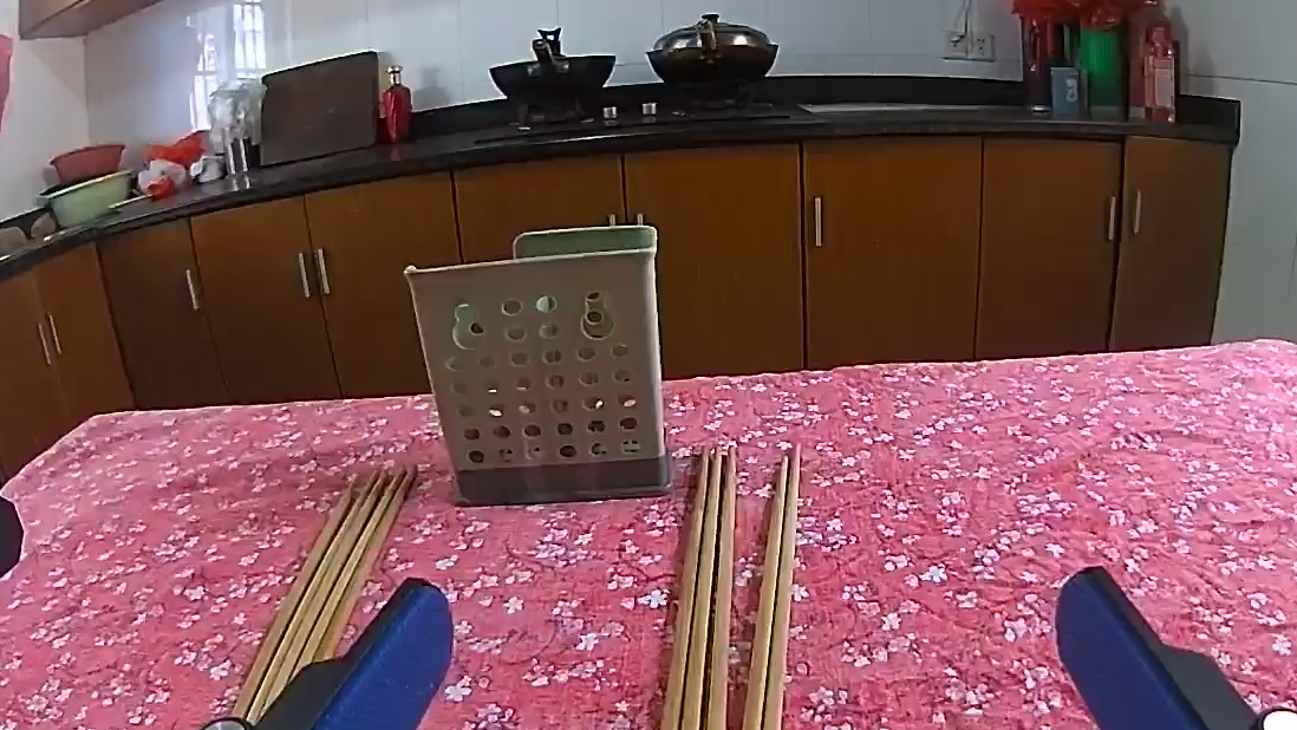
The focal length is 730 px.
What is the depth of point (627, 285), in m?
0.360
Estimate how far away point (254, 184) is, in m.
1.443
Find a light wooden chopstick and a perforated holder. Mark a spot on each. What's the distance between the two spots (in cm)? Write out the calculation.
Light wooden chopstick: at (773, 533), depth ≈ 36.3 cm
Perforated holder: at (543, 341), depth ≈ 36.6 cm
Difference across the image ≈ 15.3 cm
Depth difference = 36.6 - 36.3 = 0.3 cm
Total distance = √(difference across the image² + depth difference²) = √(15.3² + 0.3²) = 15.3 cm
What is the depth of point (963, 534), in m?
0.358
